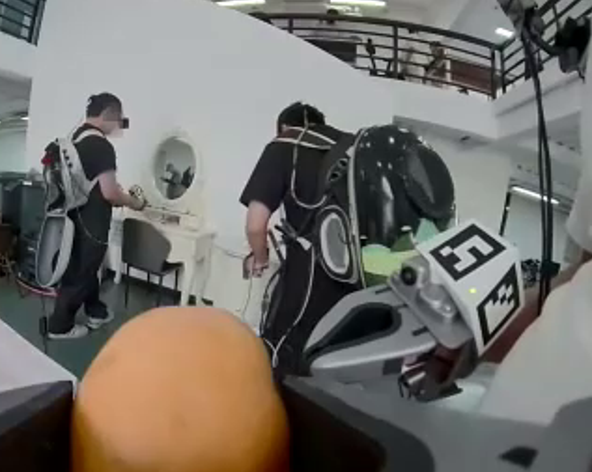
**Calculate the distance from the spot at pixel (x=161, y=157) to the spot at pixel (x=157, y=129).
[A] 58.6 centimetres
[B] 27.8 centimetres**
B

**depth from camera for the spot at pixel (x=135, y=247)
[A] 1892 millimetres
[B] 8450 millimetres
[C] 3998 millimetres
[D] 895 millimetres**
A

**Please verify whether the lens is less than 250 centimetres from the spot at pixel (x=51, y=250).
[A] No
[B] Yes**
B

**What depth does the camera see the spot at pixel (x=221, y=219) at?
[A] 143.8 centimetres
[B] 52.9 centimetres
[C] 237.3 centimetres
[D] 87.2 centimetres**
C

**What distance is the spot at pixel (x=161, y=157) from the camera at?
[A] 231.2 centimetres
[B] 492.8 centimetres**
A

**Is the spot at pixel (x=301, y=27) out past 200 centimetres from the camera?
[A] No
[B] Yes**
B

